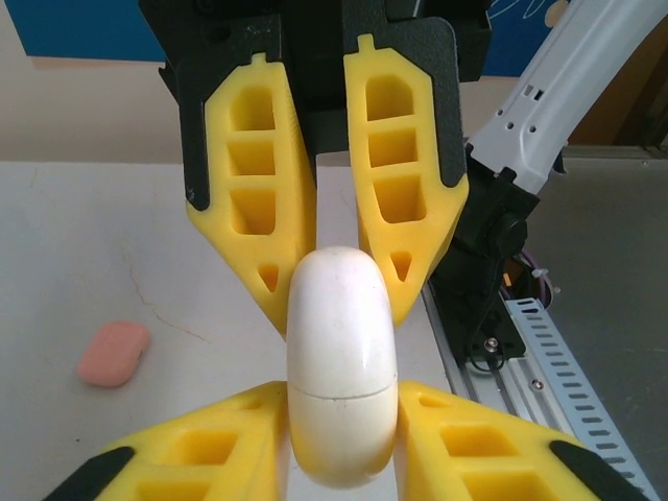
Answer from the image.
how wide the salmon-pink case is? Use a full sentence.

The estimated width of the salmon-pink case is 4.5 centimetres.

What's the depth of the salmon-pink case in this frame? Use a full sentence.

The image puts the salmon-pink case at a depth of 34.3 centimetres.

